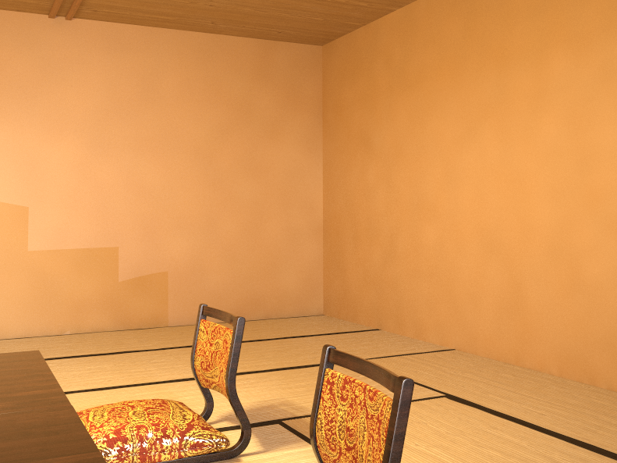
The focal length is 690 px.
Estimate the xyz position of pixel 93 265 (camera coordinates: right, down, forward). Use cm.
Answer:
(-174, 27, 557)

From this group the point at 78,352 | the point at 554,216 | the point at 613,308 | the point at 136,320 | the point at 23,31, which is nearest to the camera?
the point at 613,308

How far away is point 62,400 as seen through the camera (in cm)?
213

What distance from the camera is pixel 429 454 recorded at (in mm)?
2667

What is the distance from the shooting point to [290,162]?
6.35m

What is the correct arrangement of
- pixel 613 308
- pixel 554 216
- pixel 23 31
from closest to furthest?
pixel 613 308
pixel 554 216
pixel 23 31

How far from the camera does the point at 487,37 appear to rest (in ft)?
14.7

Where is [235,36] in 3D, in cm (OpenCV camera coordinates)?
(-64, -170, 610)

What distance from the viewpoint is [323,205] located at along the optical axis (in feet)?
21.3

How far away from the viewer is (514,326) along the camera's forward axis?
14.1 ft

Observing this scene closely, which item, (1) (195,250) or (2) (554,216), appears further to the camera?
(1) (195,250)

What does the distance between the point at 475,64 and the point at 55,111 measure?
10.4 ft

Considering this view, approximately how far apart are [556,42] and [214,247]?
3.25 meters

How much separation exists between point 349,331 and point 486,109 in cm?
208

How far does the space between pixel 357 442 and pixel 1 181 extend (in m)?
4.35

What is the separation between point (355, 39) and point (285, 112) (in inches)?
35.2

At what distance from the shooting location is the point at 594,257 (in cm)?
375

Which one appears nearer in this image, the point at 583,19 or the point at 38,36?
the point at 583,19

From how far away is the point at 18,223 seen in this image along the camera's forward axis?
5.31 metres

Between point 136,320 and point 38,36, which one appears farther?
point 136,320

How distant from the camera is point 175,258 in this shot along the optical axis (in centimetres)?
588

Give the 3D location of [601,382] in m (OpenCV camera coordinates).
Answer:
(1.57, 0.81, 3.72)

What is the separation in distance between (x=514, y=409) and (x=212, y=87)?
388 cm
